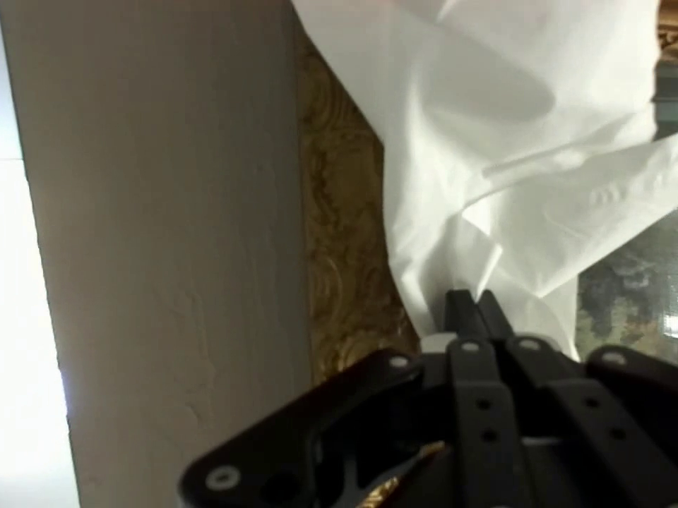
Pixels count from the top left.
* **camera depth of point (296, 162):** 203 mm
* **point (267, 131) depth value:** 201 mm
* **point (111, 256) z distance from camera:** 200 mm
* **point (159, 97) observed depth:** 197 mm
